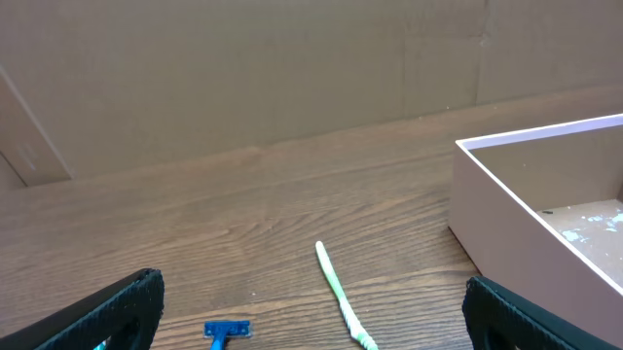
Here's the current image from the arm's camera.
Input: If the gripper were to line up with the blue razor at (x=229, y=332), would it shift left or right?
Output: Left, judging by the image.
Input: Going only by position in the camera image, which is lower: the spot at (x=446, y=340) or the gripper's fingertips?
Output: The spot at (x=446, y=340) is lower in the camera image.
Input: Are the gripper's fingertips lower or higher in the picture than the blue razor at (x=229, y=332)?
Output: The gripper's fingertips are higher in the picture.
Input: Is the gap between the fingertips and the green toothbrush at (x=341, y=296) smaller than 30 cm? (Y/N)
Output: Y.
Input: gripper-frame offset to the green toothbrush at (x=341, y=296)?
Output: Move the gripper 0.026 m to the right, 0.149 m down and 0.136 m forward.
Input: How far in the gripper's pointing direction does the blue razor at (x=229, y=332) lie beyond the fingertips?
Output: The blue razor at (x=229, y=332): 0.108 m.
